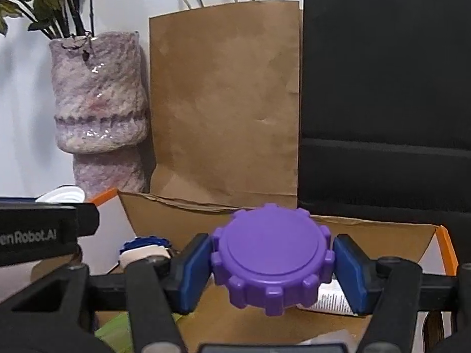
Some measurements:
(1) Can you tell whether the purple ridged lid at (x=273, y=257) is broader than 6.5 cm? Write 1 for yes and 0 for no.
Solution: 0
